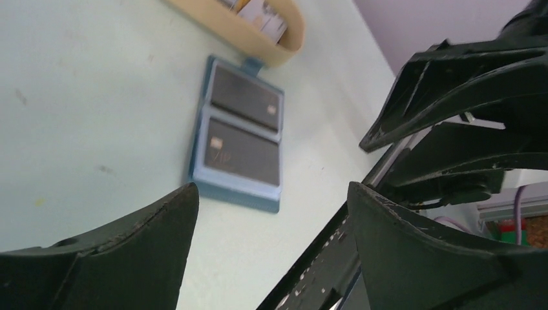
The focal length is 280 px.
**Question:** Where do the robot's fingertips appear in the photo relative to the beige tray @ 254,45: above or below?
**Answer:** Below.

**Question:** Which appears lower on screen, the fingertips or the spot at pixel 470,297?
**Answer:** The spot at pixel 470,297.

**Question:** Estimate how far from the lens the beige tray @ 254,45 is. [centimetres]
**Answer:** 32

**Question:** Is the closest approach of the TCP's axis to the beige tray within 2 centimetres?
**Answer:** No.

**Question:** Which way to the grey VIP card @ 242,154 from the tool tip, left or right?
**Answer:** left

